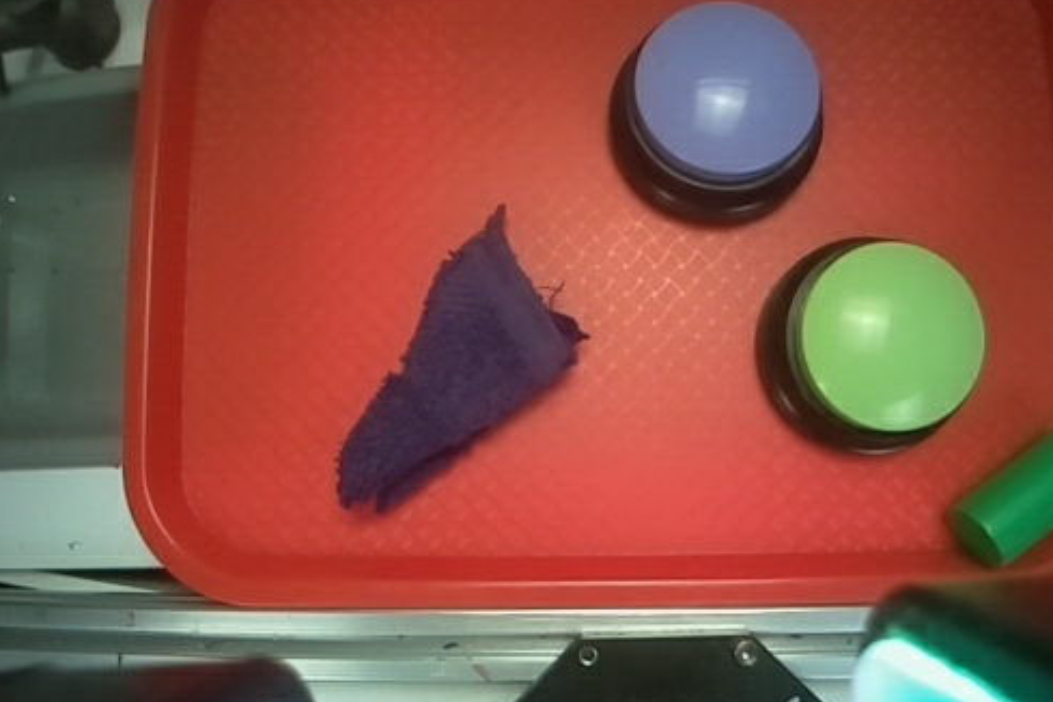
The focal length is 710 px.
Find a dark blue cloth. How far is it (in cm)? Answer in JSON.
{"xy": [455, 367], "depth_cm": 28.5}
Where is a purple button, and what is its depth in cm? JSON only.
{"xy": [722, 100], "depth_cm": 26.4}
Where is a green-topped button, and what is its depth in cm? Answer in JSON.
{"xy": [879, 341], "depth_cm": 26.0}
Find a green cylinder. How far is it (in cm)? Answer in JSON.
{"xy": [1036, 492], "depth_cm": 27.5}
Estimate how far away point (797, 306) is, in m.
0.269
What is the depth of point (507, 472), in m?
0.290
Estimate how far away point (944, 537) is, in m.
0.293
